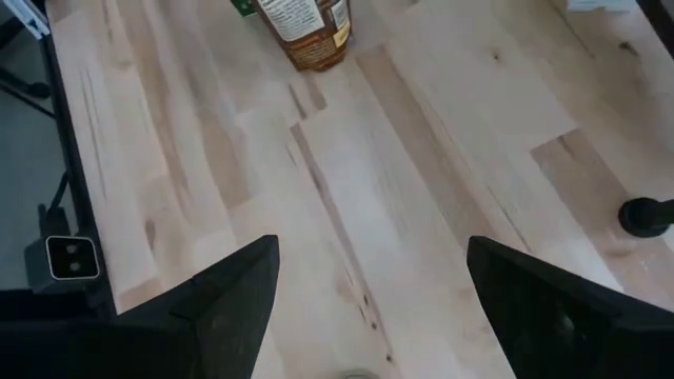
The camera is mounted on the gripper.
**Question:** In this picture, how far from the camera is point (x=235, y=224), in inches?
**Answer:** 12.8

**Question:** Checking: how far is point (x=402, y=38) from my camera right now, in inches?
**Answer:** 13.0

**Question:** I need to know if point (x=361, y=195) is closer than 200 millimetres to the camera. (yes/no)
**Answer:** no

